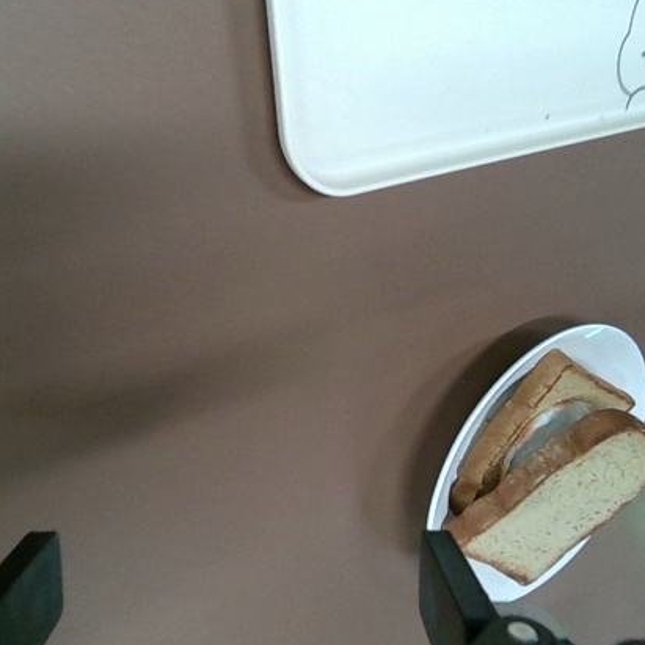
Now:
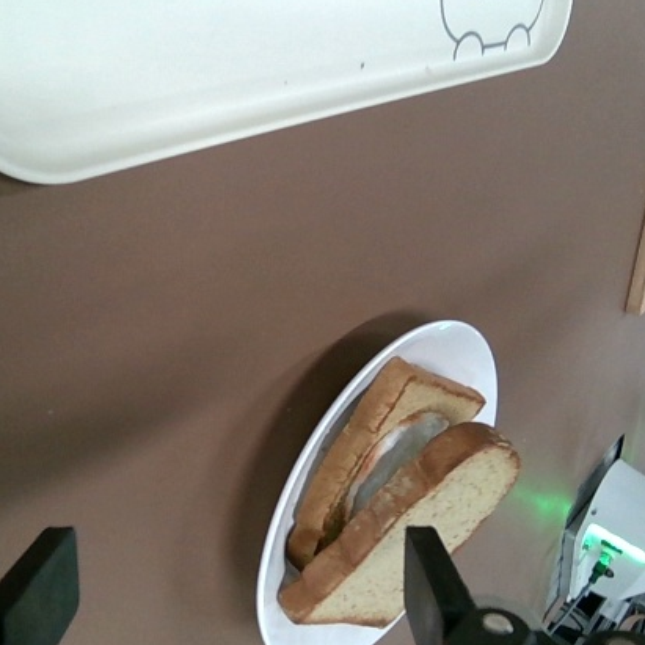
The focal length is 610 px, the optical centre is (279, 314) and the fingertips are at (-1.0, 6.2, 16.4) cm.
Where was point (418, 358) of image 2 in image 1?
[576, 355]
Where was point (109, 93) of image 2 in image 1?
[374, 138]
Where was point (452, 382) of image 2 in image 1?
[605, 381]
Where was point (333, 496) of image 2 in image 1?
[493, 456]
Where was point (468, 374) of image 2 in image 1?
[620, 376]
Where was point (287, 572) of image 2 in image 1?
[449, 514]
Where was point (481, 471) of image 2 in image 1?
[624, 452]
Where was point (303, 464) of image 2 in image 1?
[469, 428]
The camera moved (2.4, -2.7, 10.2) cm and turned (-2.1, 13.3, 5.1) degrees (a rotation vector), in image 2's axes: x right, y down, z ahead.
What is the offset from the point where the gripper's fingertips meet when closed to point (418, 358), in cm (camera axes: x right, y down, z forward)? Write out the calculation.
Same point in image 1: (576, 355)
Lens distortion: small
With the camera's turn undone = (576, 355) rotated by (2.1, -13.3, -5.1) degrees = (417, 312)
Disparity in y = 312 - 358 = -46 px
Pixels from centre = 312 - 314 = -2 px
Depth = (focal length * move down - pixels from centre * move ahead) / disparity = (610 * (-2.7) - (-2) * 10.2) / (-46) = (-1647 - (-20.4)) / (-46) = -1626.6 / (-46) = 35.4 cm
Right of the camera = (x - centre x) * depth / focal length = (418 - 279) * 35.4 / 610 = 8.1 cm
Down from the camera = (y - centre y) * depth / focal length = (358 - 314) * 35.4 / 610 = 2.6 cm
From the fingertips = (right, down, depth) - fingertips = (8.1, 2.6, 35.4) - (-1.0, 6.2, 16.4) = (9.1, -3.6, 19.0) cm
If I closed now, would that point be between the fingertips? no
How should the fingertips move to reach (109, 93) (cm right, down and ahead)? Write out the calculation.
Same point in image 1: (374, 138)
Lens distortion: small
With the camera's turn undone = (374, 138) rotated by (2.1, -13.3, -5.1) degrees = (215, 113)
Disparity in x = 215 - 109 = 106 px
Pixels from centre = 215 - 279 = -64 px
Depth = (focal length * move right - pixels from centre * move ahead) / disparity = (610 * 2.4 - (-64) * 10.2) / 106 = (1464 - (-652.8)) / 106 = 2116.8 / 106 = 20.0 cm
Right of the camera = (x - centre x) * depth / focal length = (109 - 279) * 20.0 / 610 = -5.6 cm
Down from the camera = (y - centre y) * depth / focal length = (93 - 314) * 20.0 / 610 = -7.2 cm
From the fingertips = (right, down, depth) - fingertips = (-5.6, -7.2, 20.0) - (-1.0, 6.2, 16.4) = (-4.6, -13.4, 3.6) cm
If I closed now, would that point be between the fingertips? no
